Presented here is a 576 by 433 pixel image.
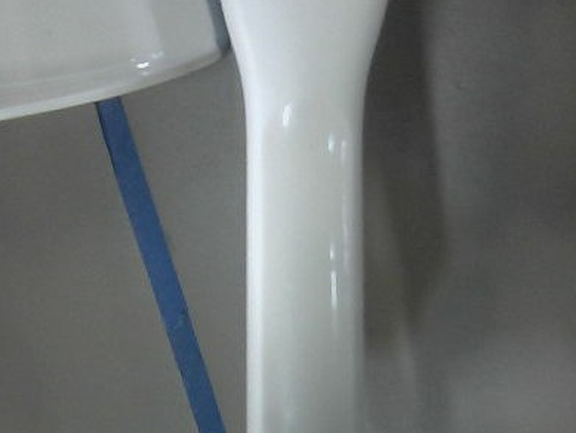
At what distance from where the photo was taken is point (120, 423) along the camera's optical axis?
0.238 meters

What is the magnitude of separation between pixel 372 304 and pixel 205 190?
2.46 inches

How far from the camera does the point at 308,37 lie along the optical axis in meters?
0.133

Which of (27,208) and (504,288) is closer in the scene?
(504,288)

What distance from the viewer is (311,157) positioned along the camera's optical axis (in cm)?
13.2

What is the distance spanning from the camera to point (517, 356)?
20.2 cm

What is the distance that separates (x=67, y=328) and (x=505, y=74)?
0.162 m

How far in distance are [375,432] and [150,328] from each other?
0.081 m

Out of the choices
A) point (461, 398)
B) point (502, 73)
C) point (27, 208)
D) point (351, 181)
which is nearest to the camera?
point (351, 181)

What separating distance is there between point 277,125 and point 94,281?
12.1cm

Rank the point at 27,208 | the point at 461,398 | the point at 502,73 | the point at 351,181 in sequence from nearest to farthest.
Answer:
1. the point at 351,181
2. the point at 502,73
3. the point at 461,398
4. the point at 27,208

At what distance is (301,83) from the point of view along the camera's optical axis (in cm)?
13.3

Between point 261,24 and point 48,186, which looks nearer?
point 261,24

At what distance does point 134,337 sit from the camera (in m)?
0.229

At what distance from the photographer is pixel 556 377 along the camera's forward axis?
7.89 inches

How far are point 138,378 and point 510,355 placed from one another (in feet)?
0.399

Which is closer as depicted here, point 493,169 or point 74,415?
point 493,169

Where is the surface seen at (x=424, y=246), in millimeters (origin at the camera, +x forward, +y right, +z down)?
(202, 40, 9)

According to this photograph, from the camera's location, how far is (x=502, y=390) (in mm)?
205

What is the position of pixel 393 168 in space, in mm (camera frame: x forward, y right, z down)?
(199, 30, -14)

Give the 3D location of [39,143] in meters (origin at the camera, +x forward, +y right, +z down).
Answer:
(0.222, -0.081, -0.024)

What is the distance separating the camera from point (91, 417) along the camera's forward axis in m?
0.240

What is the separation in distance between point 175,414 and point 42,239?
0.075 m
